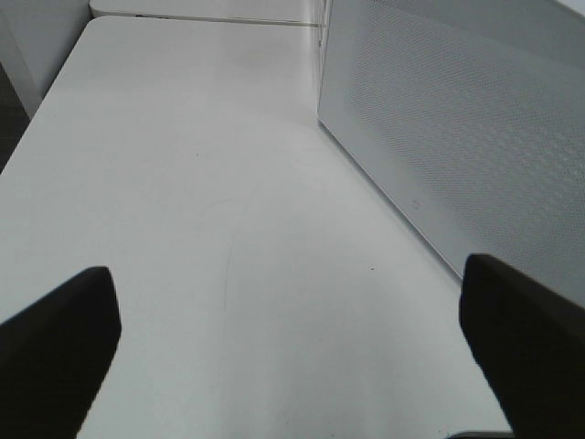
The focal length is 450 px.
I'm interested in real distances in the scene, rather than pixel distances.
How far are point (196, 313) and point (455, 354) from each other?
218 mm

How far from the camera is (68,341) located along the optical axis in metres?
0.095

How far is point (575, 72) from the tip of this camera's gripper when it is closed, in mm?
230

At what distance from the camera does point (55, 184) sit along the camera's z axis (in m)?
0.472

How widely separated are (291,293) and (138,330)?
0.430 ft

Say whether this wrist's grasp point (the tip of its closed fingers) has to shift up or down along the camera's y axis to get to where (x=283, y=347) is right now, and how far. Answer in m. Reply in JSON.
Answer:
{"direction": "down", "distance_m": 0.089}

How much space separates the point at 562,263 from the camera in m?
0.304

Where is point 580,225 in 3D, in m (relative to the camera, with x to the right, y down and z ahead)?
(0.180, 0.016, 0.283)

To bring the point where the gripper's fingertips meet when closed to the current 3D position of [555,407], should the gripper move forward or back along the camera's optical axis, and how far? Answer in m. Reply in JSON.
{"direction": "back", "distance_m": 0.034}

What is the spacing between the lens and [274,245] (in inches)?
17.10

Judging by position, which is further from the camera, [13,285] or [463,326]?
[13,285]

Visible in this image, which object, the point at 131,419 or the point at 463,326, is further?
the point at 131,419

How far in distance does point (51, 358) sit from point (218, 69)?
1.870 ft

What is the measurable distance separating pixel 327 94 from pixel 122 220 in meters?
0.256

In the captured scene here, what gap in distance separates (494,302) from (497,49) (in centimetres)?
23.7

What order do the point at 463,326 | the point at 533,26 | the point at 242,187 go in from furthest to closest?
the point at 242,187, the point at 533,26, the point at 463,326

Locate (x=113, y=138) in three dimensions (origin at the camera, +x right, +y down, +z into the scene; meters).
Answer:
(-0.203, -0.070, 0.521)

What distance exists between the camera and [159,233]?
1.435 ft

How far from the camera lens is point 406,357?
37.0 cm

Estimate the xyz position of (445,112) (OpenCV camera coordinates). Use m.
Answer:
(0.121, -0.068, 0.354)

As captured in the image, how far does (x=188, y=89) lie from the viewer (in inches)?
23.08

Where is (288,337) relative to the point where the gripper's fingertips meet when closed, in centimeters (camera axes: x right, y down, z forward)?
(-0.2, 8.3, 25.5)

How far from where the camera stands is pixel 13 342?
0.265 feet

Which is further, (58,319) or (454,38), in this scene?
(454,38)

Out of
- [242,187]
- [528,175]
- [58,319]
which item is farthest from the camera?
[242,187]

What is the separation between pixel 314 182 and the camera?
1.610 feet

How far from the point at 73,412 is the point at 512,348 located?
96mm
